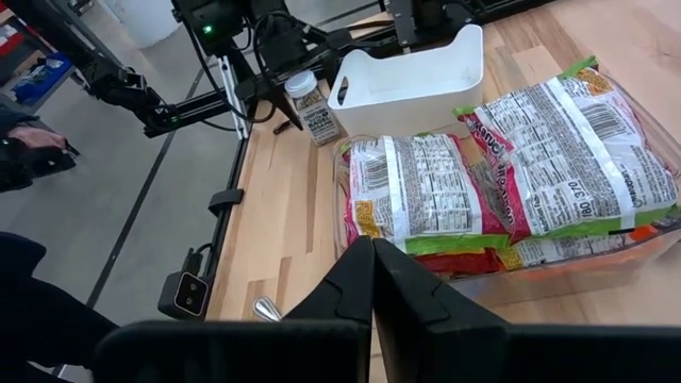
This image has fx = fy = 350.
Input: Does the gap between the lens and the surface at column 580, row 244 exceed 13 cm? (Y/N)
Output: Y.
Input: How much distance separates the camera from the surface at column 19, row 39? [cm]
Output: It's about 317.9 cm away.
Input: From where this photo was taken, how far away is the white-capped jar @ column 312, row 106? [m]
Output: It's roughly 0.482 m from the lens.
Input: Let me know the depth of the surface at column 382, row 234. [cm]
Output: Roughly 26.0 cm from the viewpoint.
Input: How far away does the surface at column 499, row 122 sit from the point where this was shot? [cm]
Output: 27.4 cm or so.
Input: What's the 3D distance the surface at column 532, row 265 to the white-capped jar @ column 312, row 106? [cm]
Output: 33.8 cm or so.
